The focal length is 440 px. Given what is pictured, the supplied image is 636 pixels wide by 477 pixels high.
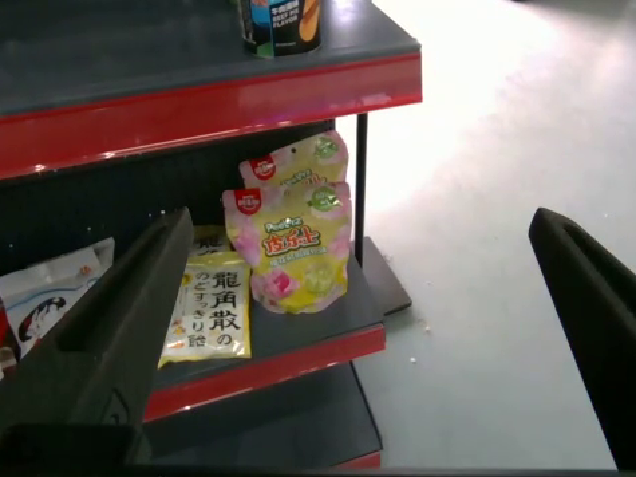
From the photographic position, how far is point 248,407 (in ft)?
3.37

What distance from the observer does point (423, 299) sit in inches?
54.05

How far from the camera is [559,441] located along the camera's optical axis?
1.08 meters

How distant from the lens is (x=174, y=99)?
0.34 metres

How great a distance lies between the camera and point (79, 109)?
1.051 feet

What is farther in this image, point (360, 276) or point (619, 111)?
point (619, 111)

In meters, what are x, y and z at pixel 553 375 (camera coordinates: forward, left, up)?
(1.197, -0.651, -0.379)

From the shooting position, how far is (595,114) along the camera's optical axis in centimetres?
206.6

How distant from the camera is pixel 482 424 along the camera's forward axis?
3.648 feet

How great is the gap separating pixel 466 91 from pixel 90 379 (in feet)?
7.82

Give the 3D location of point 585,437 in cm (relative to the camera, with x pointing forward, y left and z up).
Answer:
(108.7, -67.2, -49.9)

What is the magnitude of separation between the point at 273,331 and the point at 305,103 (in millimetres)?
430

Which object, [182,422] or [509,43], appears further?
[509,43]

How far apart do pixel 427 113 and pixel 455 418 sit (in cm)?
142.1

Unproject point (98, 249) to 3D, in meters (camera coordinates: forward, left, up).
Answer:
(0.766, 0.378, -0.020)

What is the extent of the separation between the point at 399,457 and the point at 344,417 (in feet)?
0.61

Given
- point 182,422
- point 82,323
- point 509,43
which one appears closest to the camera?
point 82,323

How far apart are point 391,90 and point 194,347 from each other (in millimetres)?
467

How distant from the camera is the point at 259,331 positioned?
701 mm

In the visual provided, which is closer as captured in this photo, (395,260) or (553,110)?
(395,260)

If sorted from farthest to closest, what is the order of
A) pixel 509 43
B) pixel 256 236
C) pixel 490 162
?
pixel 509 43 → pixel 490 162 → pixel 256 236

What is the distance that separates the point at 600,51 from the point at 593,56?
4.26 inches

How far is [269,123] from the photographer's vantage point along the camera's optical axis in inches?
14.29
